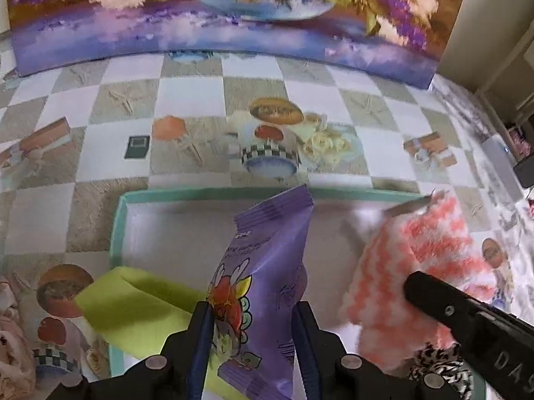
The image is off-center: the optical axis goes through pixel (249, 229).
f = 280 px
<question>position of the crinkly purple snack packet wrt camera, x right, y down, z forward, units mm?</question>
<answer>[6, 20, 109]</answer>
